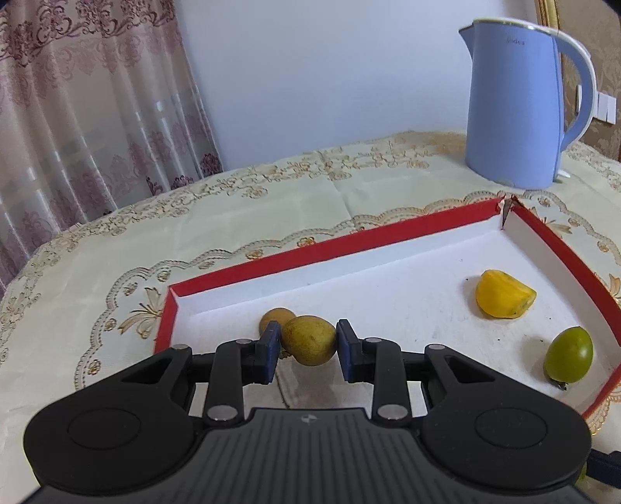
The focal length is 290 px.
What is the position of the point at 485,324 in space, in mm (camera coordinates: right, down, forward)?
(124, 47, 174)

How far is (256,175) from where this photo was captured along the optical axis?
1.456 ft

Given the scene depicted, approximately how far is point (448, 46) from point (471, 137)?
0.72 meters

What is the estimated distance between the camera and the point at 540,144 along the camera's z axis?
26.8cm

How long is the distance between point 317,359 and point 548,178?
0.40 meters

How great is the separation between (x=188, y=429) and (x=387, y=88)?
1095 millimetres

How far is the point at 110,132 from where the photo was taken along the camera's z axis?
2.267 ft

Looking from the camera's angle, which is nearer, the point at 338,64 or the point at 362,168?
the point at 362,168

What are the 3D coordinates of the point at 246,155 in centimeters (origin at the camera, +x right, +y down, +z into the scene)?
(-26.2, -43.3, 115.9)

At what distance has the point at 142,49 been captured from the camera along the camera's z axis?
0.71 metres

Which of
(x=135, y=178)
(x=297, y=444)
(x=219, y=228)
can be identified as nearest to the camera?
(x=297, y=444)

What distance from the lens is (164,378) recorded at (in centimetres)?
7.2

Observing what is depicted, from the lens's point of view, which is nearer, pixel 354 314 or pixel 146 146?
pixel 354 314

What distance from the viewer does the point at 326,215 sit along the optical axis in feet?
1.05

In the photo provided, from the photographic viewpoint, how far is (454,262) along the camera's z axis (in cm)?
22.3

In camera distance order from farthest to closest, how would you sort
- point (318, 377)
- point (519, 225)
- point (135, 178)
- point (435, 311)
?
1. point (135, 178)
2. point (519, 225)
3. point (435, 311)
4. point (318, 377)

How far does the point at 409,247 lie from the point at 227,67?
106.8cm

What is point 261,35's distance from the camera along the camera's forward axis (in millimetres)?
815

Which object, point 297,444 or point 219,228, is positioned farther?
point 219,228

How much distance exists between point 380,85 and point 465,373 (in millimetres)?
1054

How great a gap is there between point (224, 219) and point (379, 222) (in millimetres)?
188

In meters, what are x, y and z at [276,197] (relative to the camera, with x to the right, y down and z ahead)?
(-0.041, -0.079, 0.373)

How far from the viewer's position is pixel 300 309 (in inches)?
8.52
